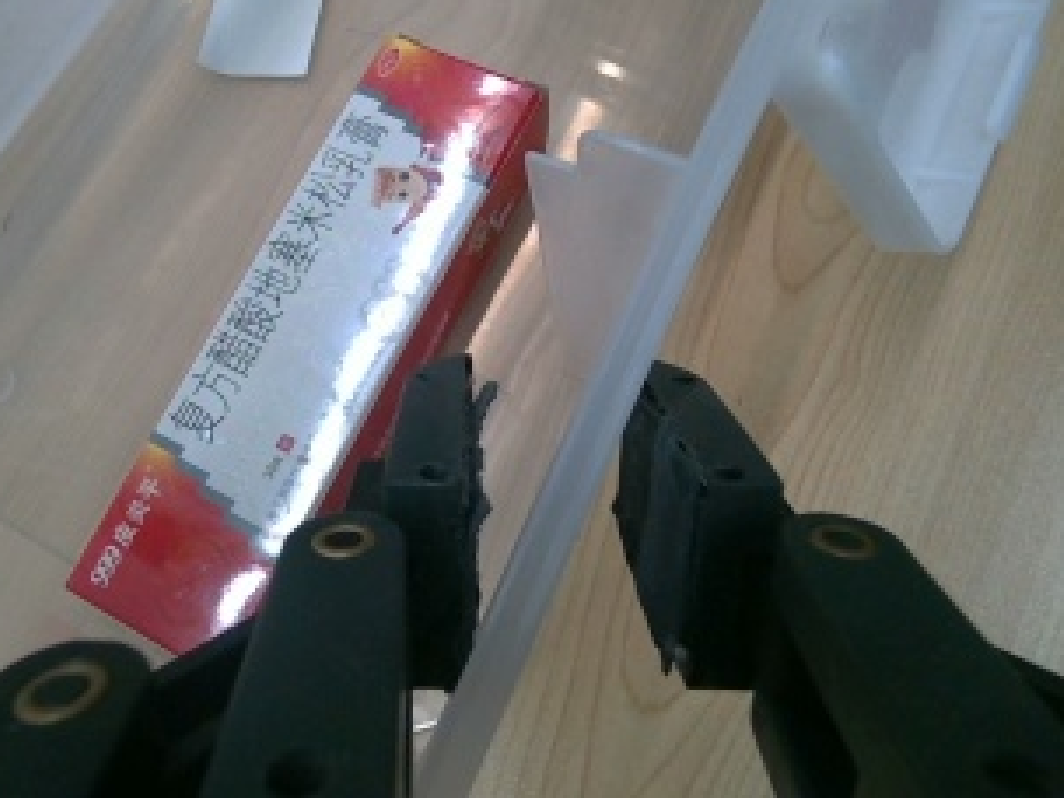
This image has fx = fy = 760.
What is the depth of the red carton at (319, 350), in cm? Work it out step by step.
Real span ≈ 13.7 cm
Endpoints: (153, 634), (485, 70)
Span in the image = √((485 − 153)² + (634 − 70)²) = 654 px
Depth = focal length × real span / span in the image = 760 × 13.7 / 654 = 15.9 cm
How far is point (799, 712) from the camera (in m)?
0.07
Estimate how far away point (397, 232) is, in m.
0.16
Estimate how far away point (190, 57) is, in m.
0.22
